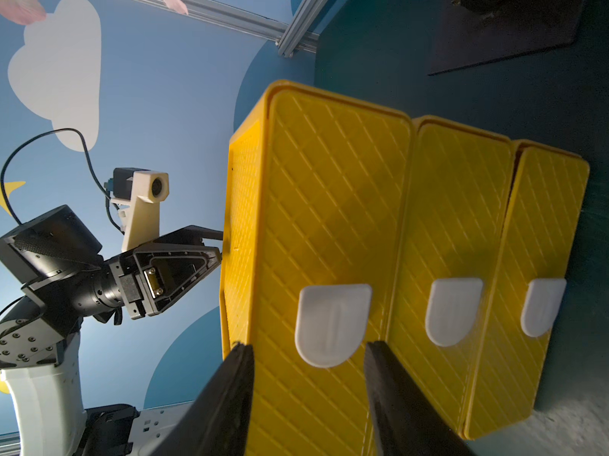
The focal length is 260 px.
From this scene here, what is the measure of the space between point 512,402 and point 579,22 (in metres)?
0.260

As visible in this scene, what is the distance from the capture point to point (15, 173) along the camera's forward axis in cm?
56.8

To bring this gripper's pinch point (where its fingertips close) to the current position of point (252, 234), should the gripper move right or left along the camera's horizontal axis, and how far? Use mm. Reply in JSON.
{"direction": "left", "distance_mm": 26}

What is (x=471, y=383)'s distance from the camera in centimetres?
16.8

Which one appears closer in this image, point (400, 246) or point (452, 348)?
point (400, 246)

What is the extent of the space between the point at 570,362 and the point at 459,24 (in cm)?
30.8

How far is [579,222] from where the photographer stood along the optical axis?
18.2 centimetres

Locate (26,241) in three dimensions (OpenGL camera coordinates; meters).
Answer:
(-0.302, -0.014, -0.274)

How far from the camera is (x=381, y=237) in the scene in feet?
0.404

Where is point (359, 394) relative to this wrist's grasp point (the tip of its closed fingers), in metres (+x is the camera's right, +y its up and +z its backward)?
(0.024, -0.031, -0.036)

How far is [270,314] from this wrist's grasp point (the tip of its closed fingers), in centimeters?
2.7

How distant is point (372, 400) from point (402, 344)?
0.192 feet

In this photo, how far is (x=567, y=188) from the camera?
0.164 m

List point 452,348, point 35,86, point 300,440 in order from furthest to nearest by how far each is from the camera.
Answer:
point 35,86
point 452,348
point 300,440

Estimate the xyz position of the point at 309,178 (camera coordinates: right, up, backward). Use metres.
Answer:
(0.002, 0.019, -0.106)

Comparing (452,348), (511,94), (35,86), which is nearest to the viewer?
(452,348)

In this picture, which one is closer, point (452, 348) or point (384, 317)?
point (384, 317)

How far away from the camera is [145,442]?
422mm

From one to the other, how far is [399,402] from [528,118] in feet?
0.821

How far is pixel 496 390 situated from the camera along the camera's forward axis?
0.178m

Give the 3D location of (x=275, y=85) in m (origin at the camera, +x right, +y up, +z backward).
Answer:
(-0.011, 0.052, -0.097)

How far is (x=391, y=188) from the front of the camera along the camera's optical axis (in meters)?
0.120

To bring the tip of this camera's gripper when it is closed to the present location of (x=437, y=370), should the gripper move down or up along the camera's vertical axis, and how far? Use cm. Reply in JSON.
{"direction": "down", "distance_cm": 3.1}

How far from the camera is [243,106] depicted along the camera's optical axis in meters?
0.678

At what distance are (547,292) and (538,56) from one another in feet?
0.580

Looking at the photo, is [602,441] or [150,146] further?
[150,146]

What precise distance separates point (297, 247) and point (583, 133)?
0.730 feet
